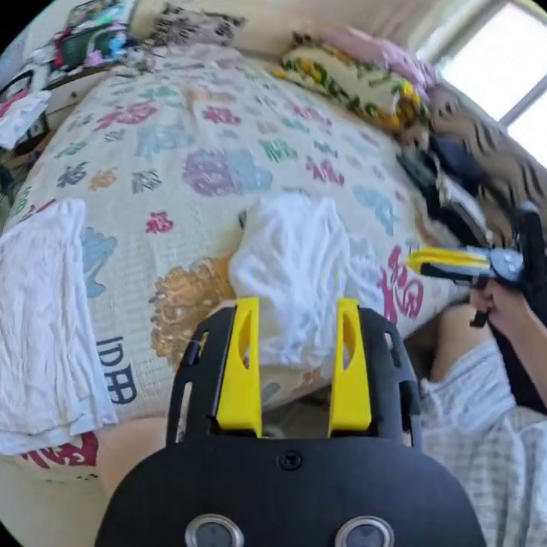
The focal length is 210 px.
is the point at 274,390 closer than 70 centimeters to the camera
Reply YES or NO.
YES.
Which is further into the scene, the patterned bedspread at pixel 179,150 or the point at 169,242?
The patterned bedspread at pixel 179,150.
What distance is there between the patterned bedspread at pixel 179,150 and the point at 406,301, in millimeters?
About 690 millimeters.
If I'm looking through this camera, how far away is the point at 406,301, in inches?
About 17.8 inches.
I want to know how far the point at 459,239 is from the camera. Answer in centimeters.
About 61.0 centimeters.
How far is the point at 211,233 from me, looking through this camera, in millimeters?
About 387 millimeters.
